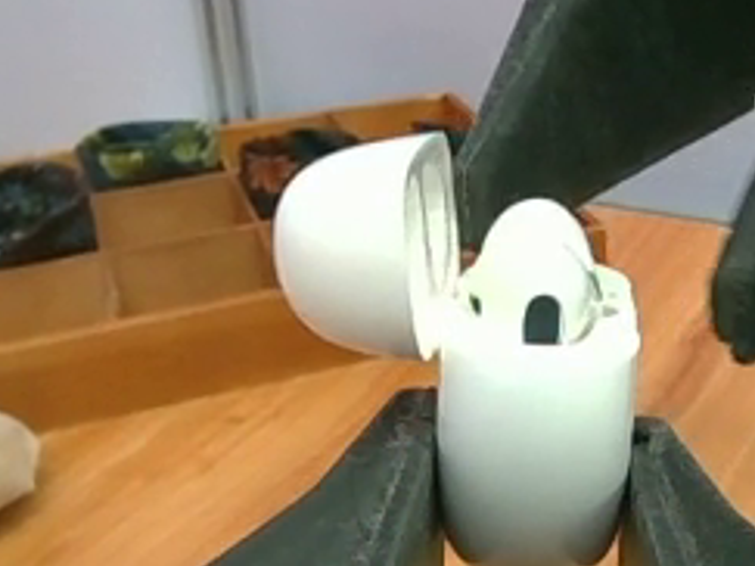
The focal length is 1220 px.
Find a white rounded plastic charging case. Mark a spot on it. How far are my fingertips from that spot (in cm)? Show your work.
Where the fingertips would meet: at (531, 429), depth ≈ 14.9 cm
White rounded plastic charging case: at (535, 421), depth ≈ 11.5 cm
Forward = object depth − fingertip depth = 11.5 − 14.9 = -3.4 cm
Right of the fingertips ≈ 0.1 cm
Down from the fingertips ≈ -0.5 cm
Distance = √(forward² + right² + down²) = √((-3.4)² + 0.1² + (-0.5)²) = 3.4 cm
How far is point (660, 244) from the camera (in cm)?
76.0
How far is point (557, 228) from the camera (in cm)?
12.6
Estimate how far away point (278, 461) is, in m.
0.558
